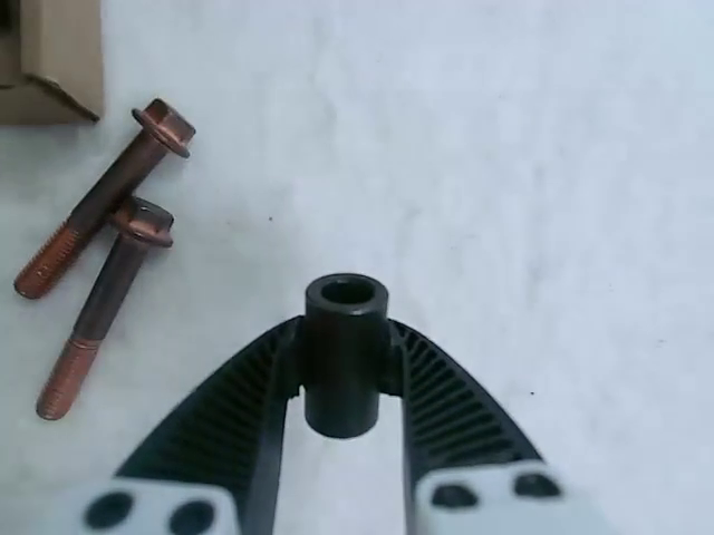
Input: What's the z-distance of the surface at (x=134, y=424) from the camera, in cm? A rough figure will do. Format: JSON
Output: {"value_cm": 17}
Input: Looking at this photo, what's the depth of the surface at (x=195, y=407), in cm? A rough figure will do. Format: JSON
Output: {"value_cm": 10}
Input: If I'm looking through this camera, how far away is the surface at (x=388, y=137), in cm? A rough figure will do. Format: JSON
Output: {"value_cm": 17}
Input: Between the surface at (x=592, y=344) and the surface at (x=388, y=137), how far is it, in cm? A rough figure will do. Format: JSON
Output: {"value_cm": 10}
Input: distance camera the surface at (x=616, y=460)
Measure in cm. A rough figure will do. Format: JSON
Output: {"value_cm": 17}
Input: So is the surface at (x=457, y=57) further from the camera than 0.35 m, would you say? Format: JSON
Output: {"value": false}
